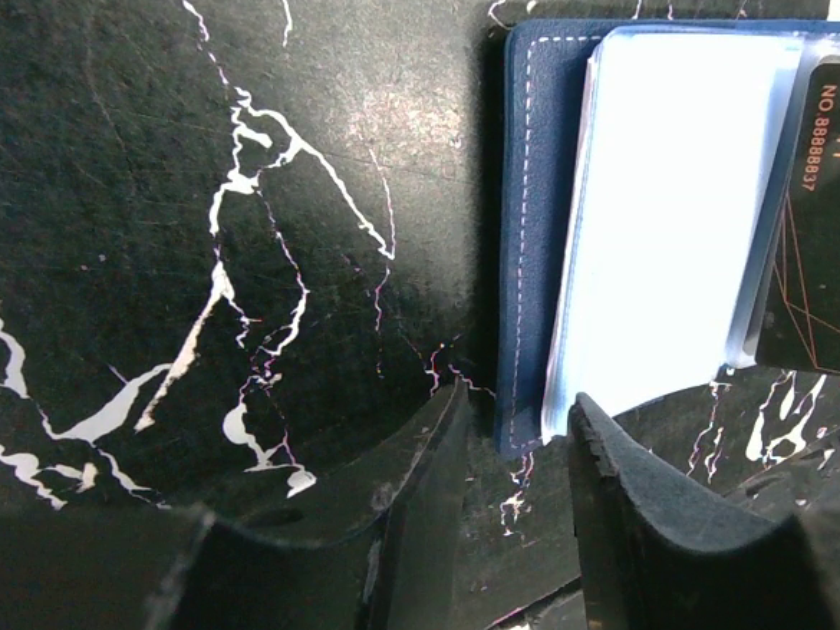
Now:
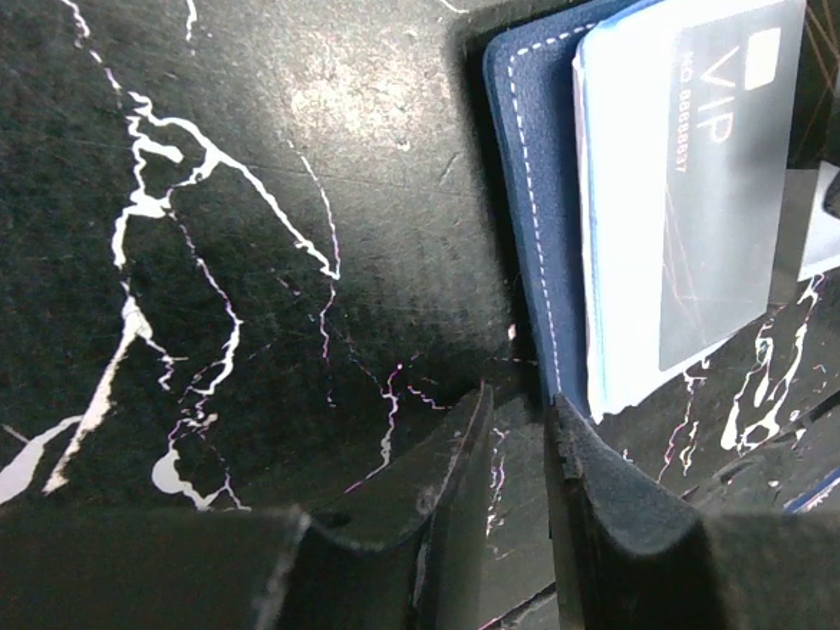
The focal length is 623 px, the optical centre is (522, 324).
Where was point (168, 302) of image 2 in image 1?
[250, 268]
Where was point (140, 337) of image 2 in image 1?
[224, 298]
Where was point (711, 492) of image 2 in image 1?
[736, 504]
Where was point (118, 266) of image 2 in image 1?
[212, 233]
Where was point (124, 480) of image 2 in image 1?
[200, 426]
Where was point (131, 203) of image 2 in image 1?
[227, 180]
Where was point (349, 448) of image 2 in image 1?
[392, 418]
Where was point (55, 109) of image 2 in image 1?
[177, 99]
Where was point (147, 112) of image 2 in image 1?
[247, 104]
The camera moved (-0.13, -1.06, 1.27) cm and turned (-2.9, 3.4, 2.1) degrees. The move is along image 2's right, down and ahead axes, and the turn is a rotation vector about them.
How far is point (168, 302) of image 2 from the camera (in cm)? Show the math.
In image 1: (250, 268)
Lens distortion: small
Without the rotation = (250, 268) rotated by (2.9, -3.4, -2.1) degrees = (201, 245)
Disparity in y = 245 − 302 = -57 px
Pixels from centre = 245 − 324 = -79 px
Depth = (focal length × move down − pixels from centre × move ahead) ÷ disparity = (623 × (-1.06) − (-79) × 1.27) ÷ (-57) = (-660.38 − (-100.33)) ÷ (-57) = -560.05 ÷ (-57) = 9.8 cm
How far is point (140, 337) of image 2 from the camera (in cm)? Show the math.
In image 1: (224, 298)
Lens distortion: small
Without the rotation = (224, 298) rotated by (2.9, -3.4, -2.1) degrees = (175, 277)
Disparity in y = 277 − 337 = -60 px
Pixels from centre = 277 − 324 = -47 px
Depth = (focal length × move down − pixels from centre × move ahead) ÷ disparity = (623 × (-1.06) − (-47) × 1.27) ÷ (-60) = (-660.38 − (-59.69)) ÷ (-60) = -600.69 ÷ (-60) = 10.0 cm
